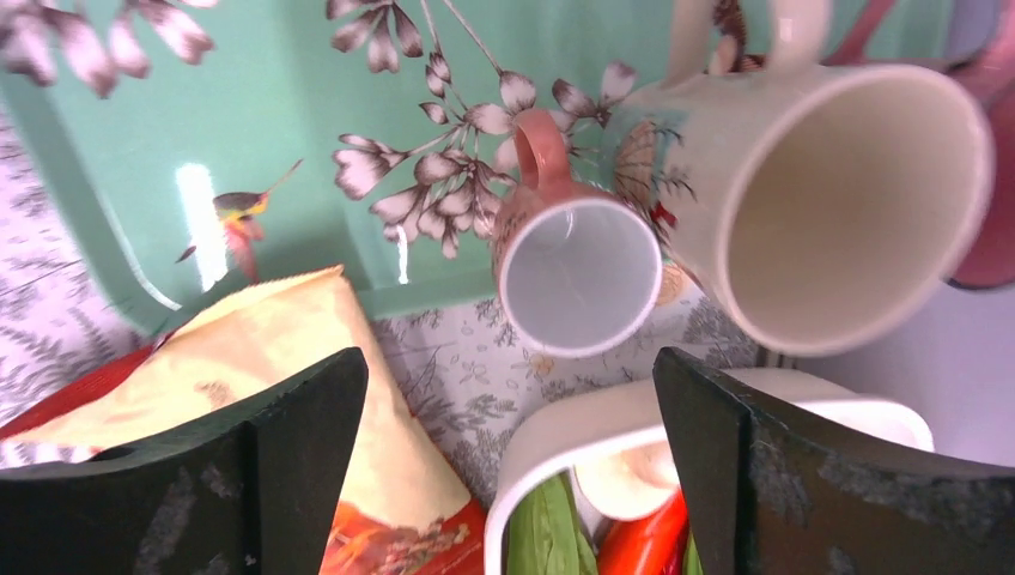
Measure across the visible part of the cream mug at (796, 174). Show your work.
Actual size ≈ 13.8 cm
Endpoints: (653, 84), (951, 272)
Size in pixels = √((951 − 653)² + (272 − 84)²) = 352 px
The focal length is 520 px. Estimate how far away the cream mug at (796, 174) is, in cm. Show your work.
Distance from the camera = focal length × actual size ÷ size in pixels = 520 × 13.8 ÷ 352 = 20.4 cm
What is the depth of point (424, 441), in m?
0.304
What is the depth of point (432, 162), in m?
0.266
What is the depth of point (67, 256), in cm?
26.0
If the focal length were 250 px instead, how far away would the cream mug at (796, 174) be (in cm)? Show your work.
Distance from the camera = focal length × actual size ÷ size in pixels = 250 × 13.8 ÷ 352 = 9.8 cm
